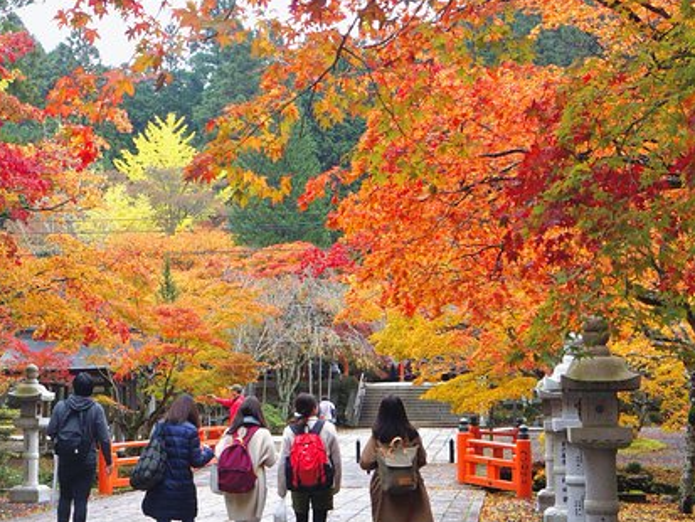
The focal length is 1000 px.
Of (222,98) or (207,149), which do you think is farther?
(222,98)

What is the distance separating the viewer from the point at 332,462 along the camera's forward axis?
796cm

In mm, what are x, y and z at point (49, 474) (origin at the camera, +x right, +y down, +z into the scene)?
(-6067, 4343, 19970)

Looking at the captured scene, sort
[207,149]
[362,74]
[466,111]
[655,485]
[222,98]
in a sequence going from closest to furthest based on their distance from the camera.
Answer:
[207,149]
[362,74]
[466,111]
[655,485]
[222,98]

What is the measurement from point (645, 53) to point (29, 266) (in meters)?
9.36

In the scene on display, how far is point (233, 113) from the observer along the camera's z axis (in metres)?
6.01

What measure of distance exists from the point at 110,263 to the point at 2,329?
2.00m

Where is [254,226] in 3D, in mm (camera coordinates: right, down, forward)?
(-3598, -1339, 38701)

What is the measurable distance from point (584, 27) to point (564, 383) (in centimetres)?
574

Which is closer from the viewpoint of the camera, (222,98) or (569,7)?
(569,7)

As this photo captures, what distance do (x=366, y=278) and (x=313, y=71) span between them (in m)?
4.06

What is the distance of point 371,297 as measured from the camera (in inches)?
563

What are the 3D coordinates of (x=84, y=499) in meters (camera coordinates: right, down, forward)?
(-2.48, 2.25, 9.28)

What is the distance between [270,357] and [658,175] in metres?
25.3

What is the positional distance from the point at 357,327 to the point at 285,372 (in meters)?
2.85

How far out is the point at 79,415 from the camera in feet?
29.7

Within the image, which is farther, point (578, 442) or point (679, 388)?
point (679, 388)

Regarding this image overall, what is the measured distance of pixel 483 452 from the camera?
19509 millimetres

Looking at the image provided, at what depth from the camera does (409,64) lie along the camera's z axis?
6.99 metres

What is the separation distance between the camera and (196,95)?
192 feet

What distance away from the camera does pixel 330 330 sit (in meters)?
29.3

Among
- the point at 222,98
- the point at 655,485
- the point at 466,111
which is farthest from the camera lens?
the point at 222,98

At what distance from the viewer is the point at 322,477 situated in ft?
25.7
